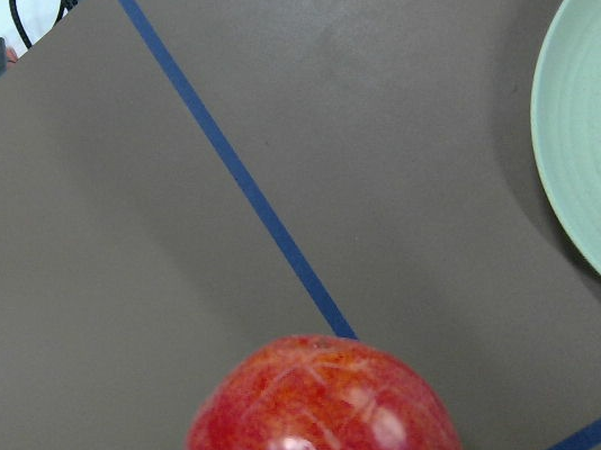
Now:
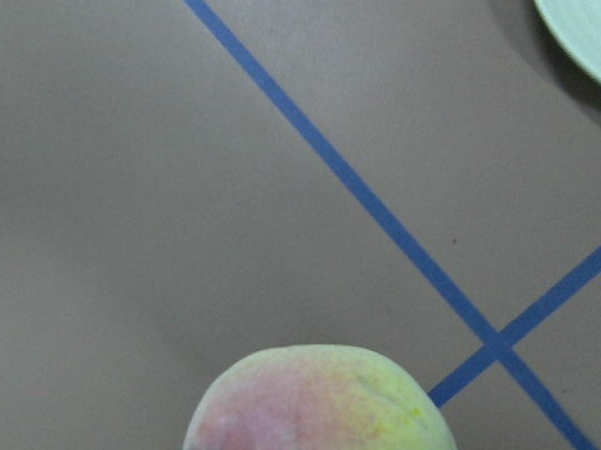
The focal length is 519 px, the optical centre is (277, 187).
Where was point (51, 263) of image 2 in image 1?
[26, 371]
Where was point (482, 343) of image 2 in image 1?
out of view
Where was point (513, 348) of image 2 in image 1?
out of view
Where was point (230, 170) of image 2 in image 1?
[199, 318]
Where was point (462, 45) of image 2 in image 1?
[439, 239]
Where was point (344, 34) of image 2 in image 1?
[325, 203]
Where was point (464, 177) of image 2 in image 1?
[422, 375]
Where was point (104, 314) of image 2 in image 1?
[69, 431]
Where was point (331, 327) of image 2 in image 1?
out of view
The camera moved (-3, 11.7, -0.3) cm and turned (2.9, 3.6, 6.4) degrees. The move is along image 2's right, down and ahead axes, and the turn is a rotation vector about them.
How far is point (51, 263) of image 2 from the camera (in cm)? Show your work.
Same point in image 1: (26, 371)
Lens distortion: small
Corrected for the turn = (26, 371) rotated by (-2.9, -3.6, -6.4) degrees = (4, 438)
Parallax in y = 438 − 263 = 175 px
Pixels from centre = 438 − 187 = 251 px
Depth = (focal length × move down − pixels from centre × move ahead) / parallax = (519 × 11.7 − 251 × (-0.3)) / 175 = (6072.3 − (-75.3)) / 175 = 6147.6 / 175 = 35.1 cm
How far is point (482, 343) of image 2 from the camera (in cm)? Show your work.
Same point in image 1: out of view, so can't triangulate
Depth ≈ 28.2 cm
